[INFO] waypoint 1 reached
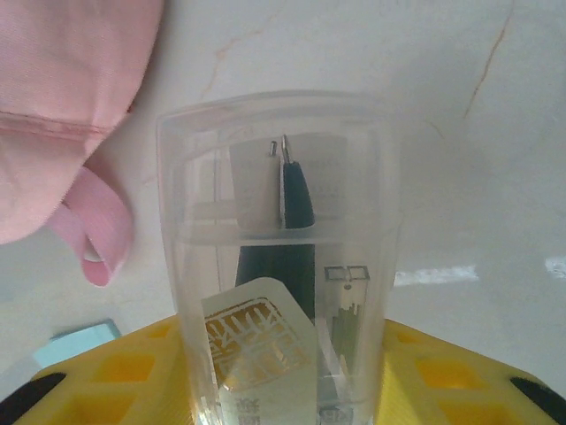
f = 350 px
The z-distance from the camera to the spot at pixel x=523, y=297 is 135 mm.
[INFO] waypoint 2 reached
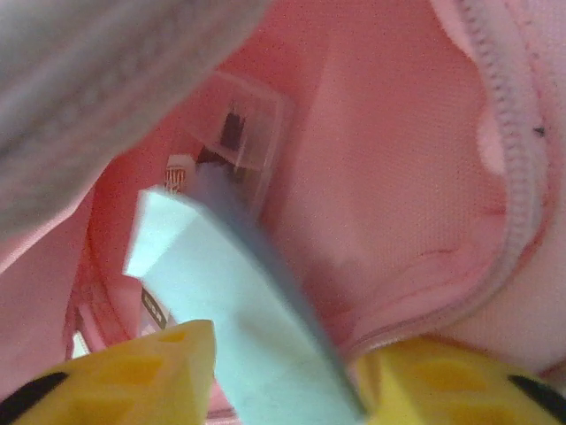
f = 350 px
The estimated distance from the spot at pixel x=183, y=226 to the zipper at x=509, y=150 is 82 mm.
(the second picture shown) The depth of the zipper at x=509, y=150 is 68 mm.
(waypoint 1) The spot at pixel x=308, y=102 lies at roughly 144 mm from the camera.
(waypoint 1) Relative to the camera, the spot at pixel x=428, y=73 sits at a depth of 124 mm.
